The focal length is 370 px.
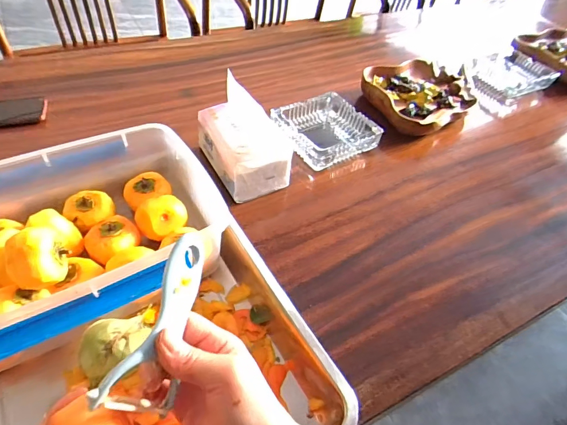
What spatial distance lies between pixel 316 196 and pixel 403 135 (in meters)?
0.26

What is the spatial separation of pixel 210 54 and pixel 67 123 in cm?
39.6

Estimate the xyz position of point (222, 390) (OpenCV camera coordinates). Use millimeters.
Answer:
(-37, 109, 226)

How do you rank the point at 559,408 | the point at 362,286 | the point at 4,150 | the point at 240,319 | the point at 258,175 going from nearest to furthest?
the point at 240,319 → the point at 362,286 → the point at 258,175 → the point at 4,150 → the point at 559,408

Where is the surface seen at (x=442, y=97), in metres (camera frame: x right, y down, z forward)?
(0.341, -0.247, 0.800)

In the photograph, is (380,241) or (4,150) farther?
(4,150)

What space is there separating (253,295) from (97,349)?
0.564ft

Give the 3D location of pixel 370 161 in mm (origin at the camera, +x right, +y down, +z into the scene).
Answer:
(162, -96, 698)

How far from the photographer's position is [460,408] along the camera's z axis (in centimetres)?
109.8

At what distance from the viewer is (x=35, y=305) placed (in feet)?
1.06

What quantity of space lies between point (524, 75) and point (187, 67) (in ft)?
2.73

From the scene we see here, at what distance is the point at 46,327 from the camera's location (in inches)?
12.90

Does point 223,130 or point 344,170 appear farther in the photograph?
point 344,170

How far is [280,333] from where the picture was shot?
0.41m

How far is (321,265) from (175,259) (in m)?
0.28

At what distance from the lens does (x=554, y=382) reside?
123.0 cm

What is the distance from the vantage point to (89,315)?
343 mm

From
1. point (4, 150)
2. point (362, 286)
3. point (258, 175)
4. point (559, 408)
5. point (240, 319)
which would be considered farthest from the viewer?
point (559, 408)

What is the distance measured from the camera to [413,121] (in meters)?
0.70

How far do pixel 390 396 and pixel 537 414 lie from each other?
43.53 inches

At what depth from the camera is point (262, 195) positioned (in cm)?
57.8

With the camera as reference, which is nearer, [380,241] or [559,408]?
[380,241]

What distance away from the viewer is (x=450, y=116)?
0.74 meters
